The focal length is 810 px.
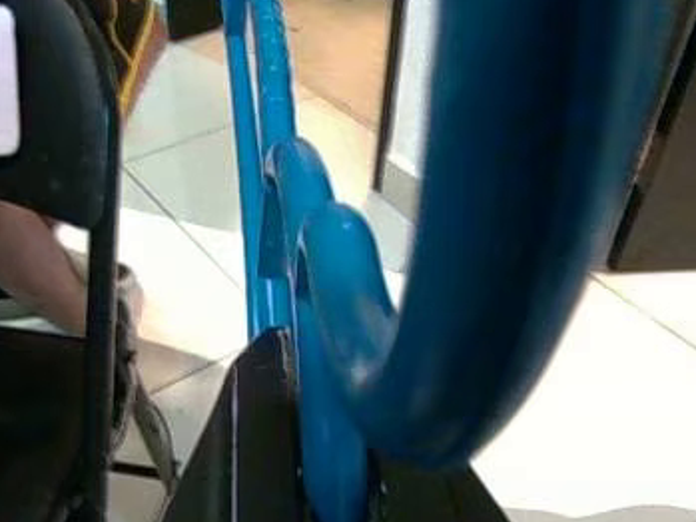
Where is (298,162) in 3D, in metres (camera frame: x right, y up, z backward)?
(-0.006, 0.012, -0.094)

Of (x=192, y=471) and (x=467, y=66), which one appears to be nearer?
(x=467, y=66)

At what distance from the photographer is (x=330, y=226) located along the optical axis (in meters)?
0.072

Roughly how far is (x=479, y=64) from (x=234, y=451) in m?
0.043

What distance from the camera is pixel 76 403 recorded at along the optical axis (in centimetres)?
64.5

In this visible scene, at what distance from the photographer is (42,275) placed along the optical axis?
0.930 meters

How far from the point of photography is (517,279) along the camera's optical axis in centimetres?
5.0

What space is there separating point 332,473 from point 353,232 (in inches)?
0.83

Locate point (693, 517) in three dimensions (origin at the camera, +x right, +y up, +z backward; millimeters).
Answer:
(418, -314, -1046)

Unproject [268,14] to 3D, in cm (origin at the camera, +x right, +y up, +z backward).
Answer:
(-1.2, 3.8, -12.2)

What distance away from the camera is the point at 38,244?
2.996ft

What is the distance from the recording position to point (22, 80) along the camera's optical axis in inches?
20.54

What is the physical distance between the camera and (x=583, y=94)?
0.148ft

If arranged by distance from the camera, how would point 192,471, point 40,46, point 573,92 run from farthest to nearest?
point 40,46 → point 192,471 → point 573,92

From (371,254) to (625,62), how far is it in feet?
0.098

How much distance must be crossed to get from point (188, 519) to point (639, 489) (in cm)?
110.4

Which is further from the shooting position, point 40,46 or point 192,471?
point 40,46

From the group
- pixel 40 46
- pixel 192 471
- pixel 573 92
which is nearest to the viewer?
pixel 573 92

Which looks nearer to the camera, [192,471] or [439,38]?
[439,38]

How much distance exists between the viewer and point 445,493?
73 millimetres

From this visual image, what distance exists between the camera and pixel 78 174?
541 millimetres
